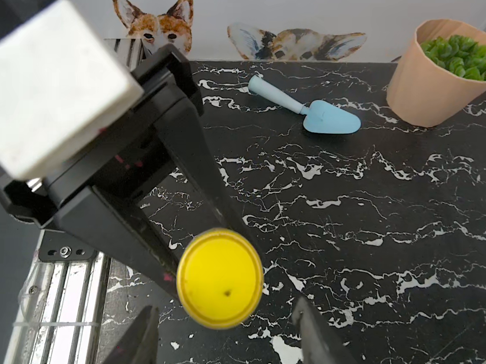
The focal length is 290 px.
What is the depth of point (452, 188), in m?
0.456
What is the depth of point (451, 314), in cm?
36.7
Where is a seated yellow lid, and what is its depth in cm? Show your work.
Pixel: (218, 278)
Edge pixels: (176, 278), (263, 278)
Size in the image = 263 - 176 = 87 px
Real size: about 3.4 cm
Depth = focal length * real size / size in the image = 290 * 3.4 / 87 = 11.3 cm
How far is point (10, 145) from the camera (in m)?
0.053
